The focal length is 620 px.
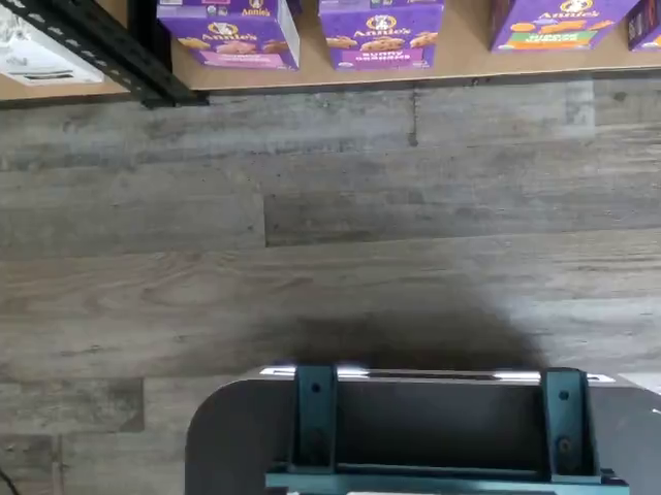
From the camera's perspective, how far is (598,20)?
2.477ft

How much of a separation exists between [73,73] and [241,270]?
0.36m

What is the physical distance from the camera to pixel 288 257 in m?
0.96

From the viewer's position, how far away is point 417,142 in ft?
3.12

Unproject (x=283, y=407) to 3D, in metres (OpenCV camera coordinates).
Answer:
(-0.056, 0.149, 0.622)

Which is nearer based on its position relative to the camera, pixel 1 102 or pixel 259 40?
pixel 259 40

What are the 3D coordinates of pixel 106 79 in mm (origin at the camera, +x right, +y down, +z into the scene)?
(-340, -262, 917)

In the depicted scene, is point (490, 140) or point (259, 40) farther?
point (490, 140)

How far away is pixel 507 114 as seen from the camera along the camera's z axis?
0.94 meters

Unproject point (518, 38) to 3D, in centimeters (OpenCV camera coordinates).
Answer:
(23.5, -28.8, 81.9)

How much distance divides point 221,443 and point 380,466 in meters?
0.17

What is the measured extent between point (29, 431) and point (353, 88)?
74.0 centimetres

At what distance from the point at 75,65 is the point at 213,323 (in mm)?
413

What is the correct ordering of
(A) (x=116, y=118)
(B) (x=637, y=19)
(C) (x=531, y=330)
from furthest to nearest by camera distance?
(A) (x=116, y=118) → (C) (x=531, y=330) → (B) (x=637, y=19)

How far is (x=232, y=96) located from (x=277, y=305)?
0.34 m

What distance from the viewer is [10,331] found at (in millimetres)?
996

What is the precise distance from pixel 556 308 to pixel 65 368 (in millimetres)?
761

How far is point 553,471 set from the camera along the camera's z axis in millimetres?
552

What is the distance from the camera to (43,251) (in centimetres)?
99.7

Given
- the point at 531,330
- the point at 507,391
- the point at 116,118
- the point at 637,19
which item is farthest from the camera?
the point at 116,118

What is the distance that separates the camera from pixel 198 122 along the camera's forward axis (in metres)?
0.98

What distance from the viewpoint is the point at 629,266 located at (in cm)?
91.8
